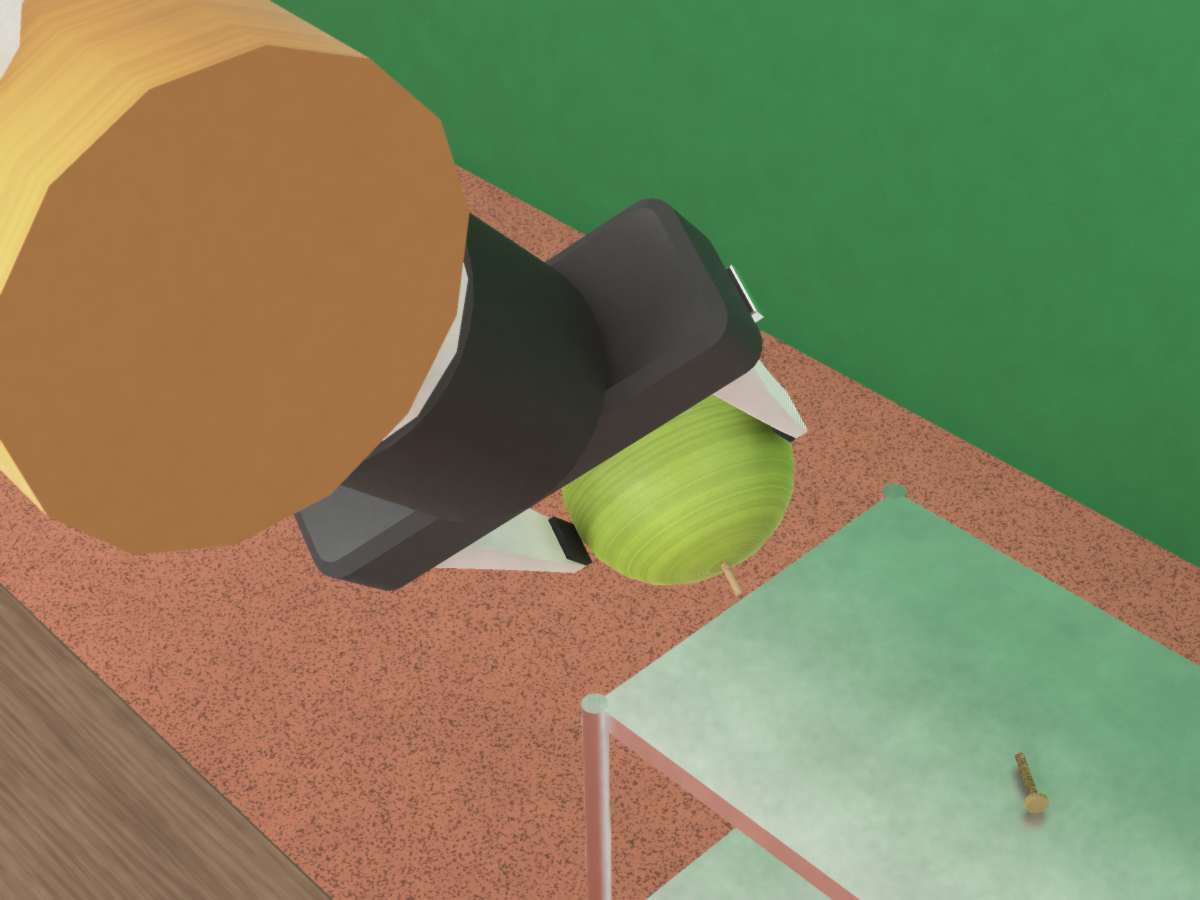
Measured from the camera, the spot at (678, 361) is 42.5 cm away.
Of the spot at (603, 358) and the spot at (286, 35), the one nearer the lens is the spot at (286, 35).
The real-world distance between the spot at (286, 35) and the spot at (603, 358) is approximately 16.2 cm.
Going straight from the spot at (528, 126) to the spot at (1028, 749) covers 201.4 cm.
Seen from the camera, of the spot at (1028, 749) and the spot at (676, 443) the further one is the spot at (1028, 749).
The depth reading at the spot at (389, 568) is 45.6 cm.
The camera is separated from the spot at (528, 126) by 306.1 cm.
